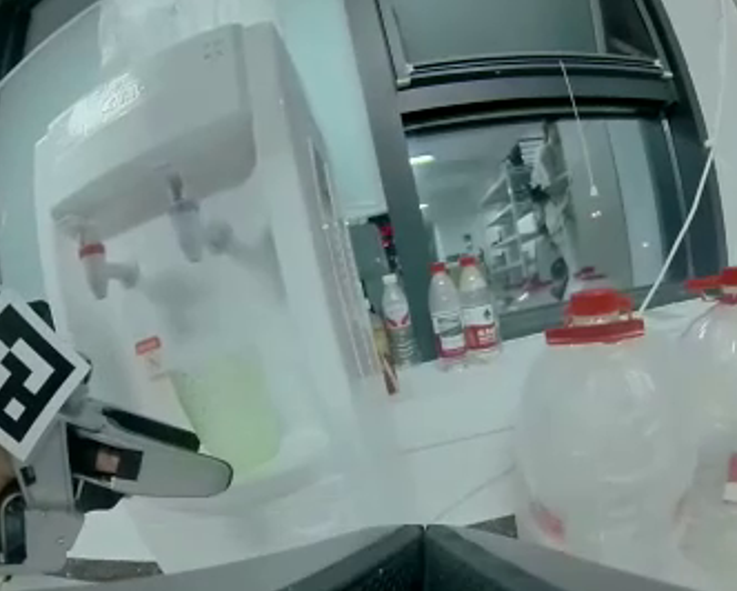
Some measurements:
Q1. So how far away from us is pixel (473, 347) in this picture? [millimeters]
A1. 655

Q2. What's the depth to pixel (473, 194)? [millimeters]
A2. 1080

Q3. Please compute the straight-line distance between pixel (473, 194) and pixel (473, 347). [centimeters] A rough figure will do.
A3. 63

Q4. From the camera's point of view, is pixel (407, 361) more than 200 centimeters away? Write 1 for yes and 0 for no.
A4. 0

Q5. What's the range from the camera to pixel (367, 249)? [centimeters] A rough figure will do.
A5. 89

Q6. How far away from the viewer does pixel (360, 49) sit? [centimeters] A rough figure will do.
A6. 81

